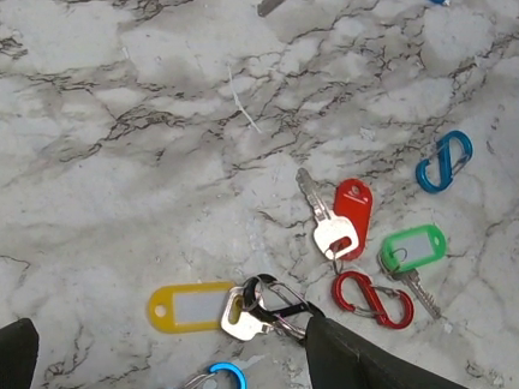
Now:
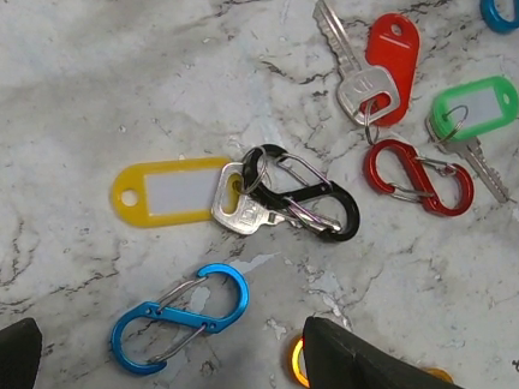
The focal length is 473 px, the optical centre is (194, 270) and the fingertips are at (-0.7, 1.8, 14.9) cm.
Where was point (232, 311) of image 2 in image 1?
out of view
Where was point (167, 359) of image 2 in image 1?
out of view
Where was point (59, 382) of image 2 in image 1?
out of view
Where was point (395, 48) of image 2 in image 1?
[355, 203]
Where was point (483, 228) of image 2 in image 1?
[422, 338]
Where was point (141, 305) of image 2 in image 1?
out of view
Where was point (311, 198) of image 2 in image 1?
[293, 314]
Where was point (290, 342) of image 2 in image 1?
out of view
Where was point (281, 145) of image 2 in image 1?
[272, 274]
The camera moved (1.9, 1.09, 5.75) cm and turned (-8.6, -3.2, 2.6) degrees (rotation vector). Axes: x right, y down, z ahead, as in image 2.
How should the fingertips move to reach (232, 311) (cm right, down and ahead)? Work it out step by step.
In image 1: out of view, so can't triangulate
Estimated depth ≈ 17.0 cm
Right of the camera = (x - centre x) · depth / focal length = (232 - 194) · 17.0 / 473 = 1.4 cm
Down from the camera = (y - centre y) · depth / focal length = (311 - 270) · 17.0 / 473 = 1.5 cm
From the fingertips = (right, down, depth) - fingertips = (1.4, 1.5, 17.0) - (-0.7, 1.8, 14.9) = (2.1, -0.3, 2.1) cm
If I closed now, would that point be between the fingertips? no
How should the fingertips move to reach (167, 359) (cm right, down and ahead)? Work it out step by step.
In image 1: out of view, so can't triangulate
Estimated depth ≈ 16.3 cm
Right of the camera = (x - centre x) · depth / focal length = (167 - 194) · 16.3 / 473 = -0.9 cm
Down from the camera = (y - centre y) · depth / focal length = (359 - 270) · 16.3 / 473 = 3.1 cm
From the fingertips = (right, down, depth) - fingertips = (-0.9, 3.1, 16.3) - (-0.7, 1.8, 14.9) = (-0.2, 1.3, 1.4) cm
If I closed now, would that point be between the fingertips? no
